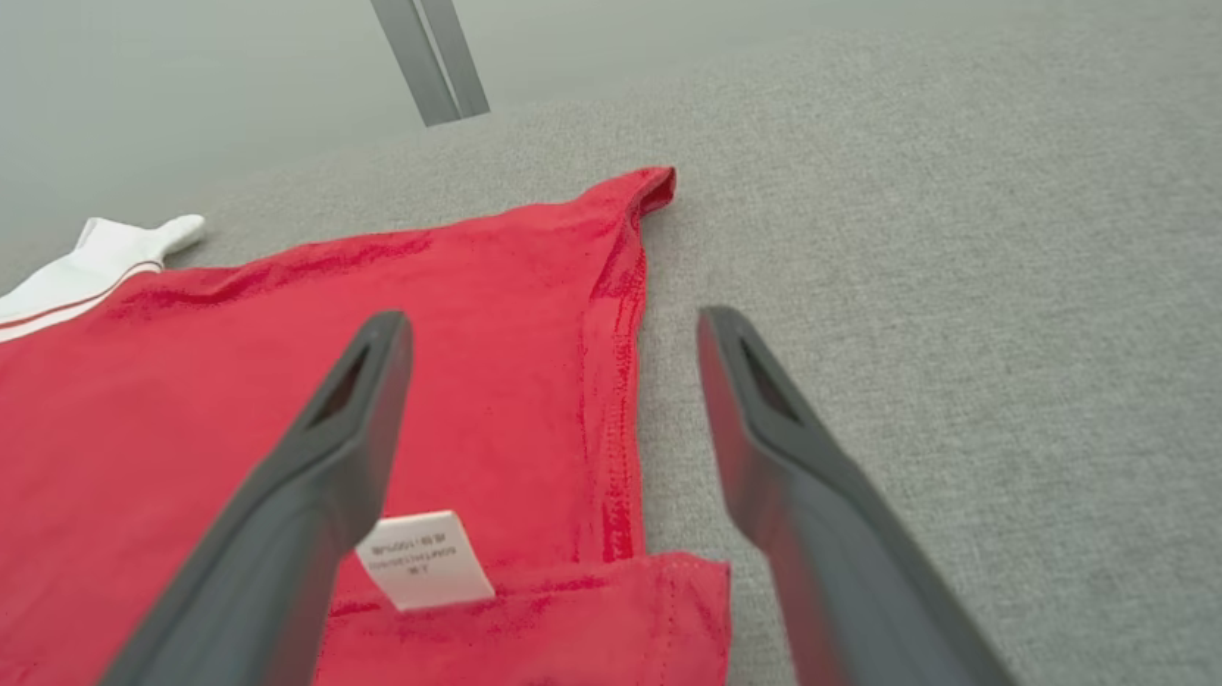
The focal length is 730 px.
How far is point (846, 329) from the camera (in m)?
0.231
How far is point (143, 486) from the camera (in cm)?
26.4
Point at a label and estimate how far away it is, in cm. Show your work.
Location: (427, 558)
Edge pixels: (365, 569), (474, 553)
Span in pixels = √((474 - 365)² + (569 - 553)²) = 110 px
True span ≈ 2.6 cm
Depth = focal length × true span / span in pixels = 730 × 2.6 / 110 = 17.3 cm
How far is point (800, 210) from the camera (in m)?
0.283
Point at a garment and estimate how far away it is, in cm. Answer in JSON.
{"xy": [250, 394], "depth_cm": 28.3}
